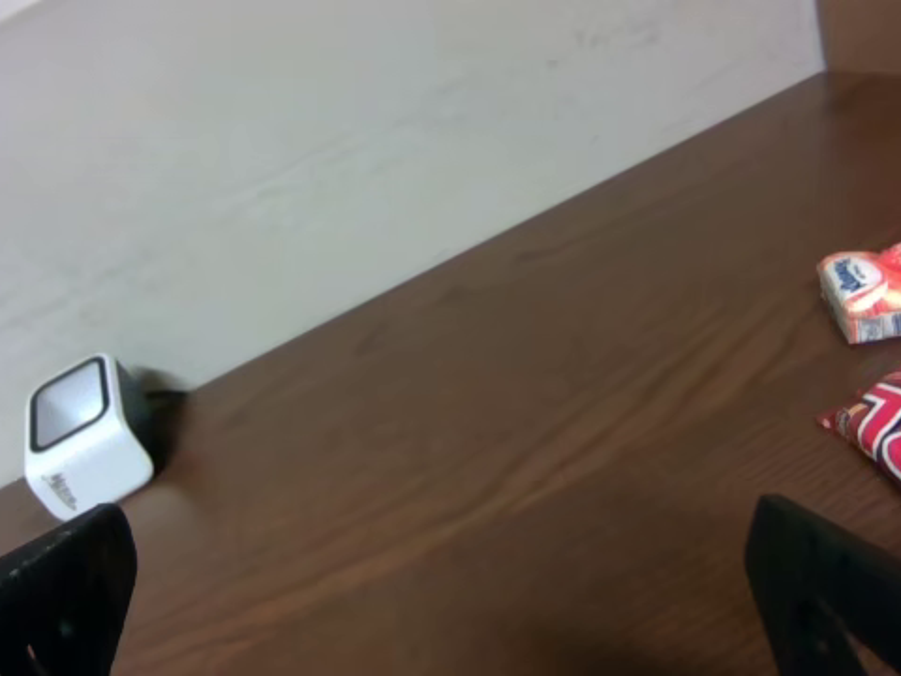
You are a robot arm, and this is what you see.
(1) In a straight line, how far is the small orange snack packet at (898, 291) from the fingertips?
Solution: approx. 320 millimetres
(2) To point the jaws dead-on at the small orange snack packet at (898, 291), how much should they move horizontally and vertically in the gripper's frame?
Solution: right by 234 millimetres, then down by 35 millimetres
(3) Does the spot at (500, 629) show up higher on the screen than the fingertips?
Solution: no
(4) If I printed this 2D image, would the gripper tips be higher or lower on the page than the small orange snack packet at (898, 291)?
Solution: lower
